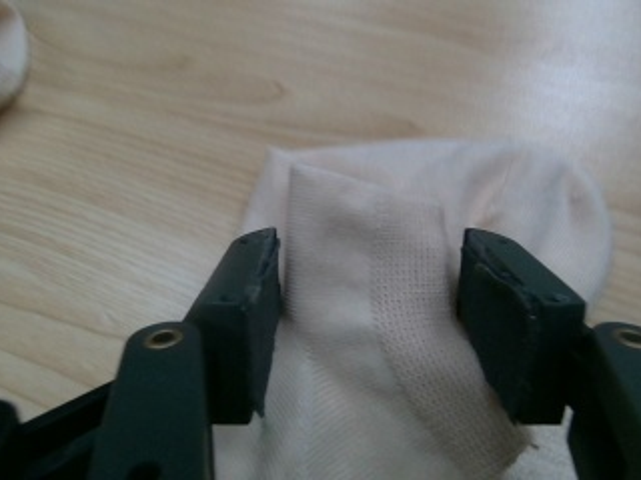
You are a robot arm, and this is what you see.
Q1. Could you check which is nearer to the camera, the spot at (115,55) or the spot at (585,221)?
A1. the spot at (585,221)

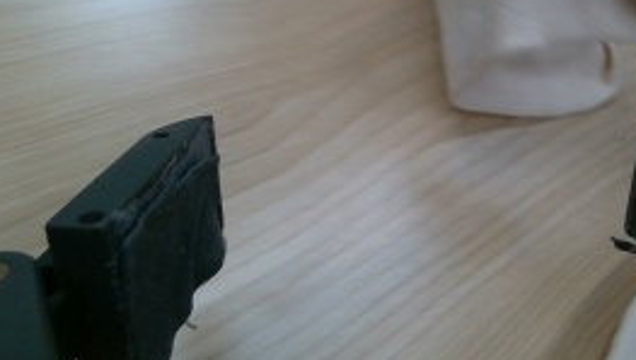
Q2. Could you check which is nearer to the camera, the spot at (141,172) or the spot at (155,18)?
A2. the spot at (141,172)

